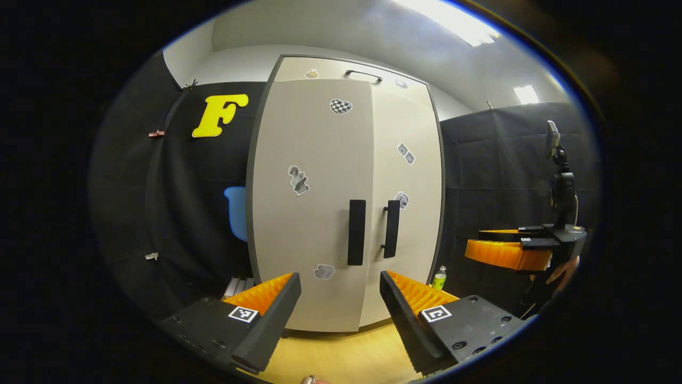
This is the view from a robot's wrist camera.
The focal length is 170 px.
The distance between the camera and point 289,254 comes out to 35 cm.
From the lens, the small bottle @ 437,278 is about 69 cm away.
Of the pair point 392,164 and point 230,160, the one farther out is point 230,160.
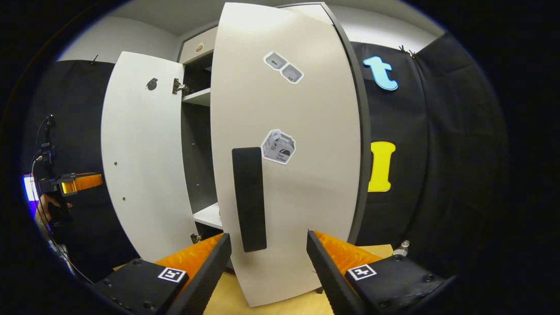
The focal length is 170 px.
The distance between the camera and point 130,196 comes out to 27 cm.
From the lens, point 320,173 is about 28 cm away.
Of the pair point 346,114 and point 169,107, the one farther out is point 169,107.
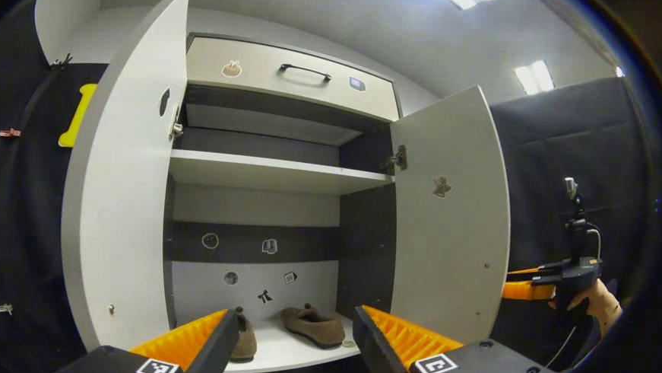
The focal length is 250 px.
The distance between the camera and the grey shoe cabinet @ 278,170 comes out to 47 cm.
From the lens, point 174,169 is about 42 cm away.
Of the pair point 364,19 and point 190,329, the one farther out is point 364,19.
